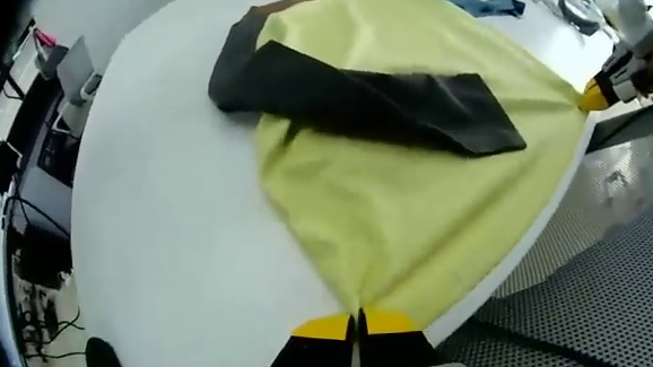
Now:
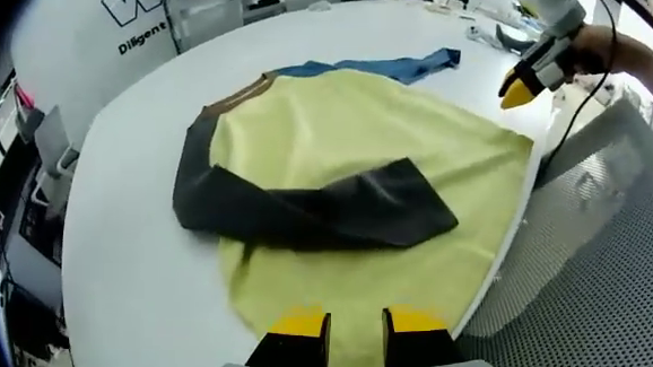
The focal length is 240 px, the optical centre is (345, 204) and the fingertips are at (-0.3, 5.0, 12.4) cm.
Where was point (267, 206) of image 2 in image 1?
[327, 80]
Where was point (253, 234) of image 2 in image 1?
[305, 110]
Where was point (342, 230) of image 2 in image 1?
[414, 119]
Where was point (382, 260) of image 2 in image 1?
[443, 164]
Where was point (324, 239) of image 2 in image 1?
[385, 130]
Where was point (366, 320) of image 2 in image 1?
[420, 219]
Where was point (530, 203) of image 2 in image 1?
[581, 164]
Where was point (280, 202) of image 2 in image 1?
[349, 77]
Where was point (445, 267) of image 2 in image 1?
[509, 186]
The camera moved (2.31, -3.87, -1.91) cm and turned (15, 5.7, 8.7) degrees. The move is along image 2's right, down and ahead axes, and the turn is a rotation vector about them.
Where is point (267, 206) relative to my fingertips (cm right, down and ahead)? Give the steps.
Same point in image 1: (327, 80)
Lens distortion: too large to triangulate
Depth by eye ≈ 17.4 cm
Right of the camera ≈ -5.9 cm
Down from the camera ≈ 0.1 cm
Offset = (right, down, depth) − fingertips = (-5.9, 0.1, 17.4) − (-0.3, 5.0, 12.4) = (-5.6, -4.9, 5.0) cm
Is that point where the fingertips would close? no
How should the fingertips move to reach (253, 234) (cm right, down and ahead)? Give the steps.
Same point in image 1: (305, 110)
Lens distortion: too large to triangulate
Depth by eye ≈ 17.9 cm
Right of the camera ≈ -7.3 cm
Down from the camera ≈ 2.4 cm
Offset = (right, down, depth) − fingertips = (-7.3, 2.4, 17.9) − (-0.3, 5.0, 12.4) = (-7.0, -2.6, 5.5) cm
Is that point where the fingertips would close? no
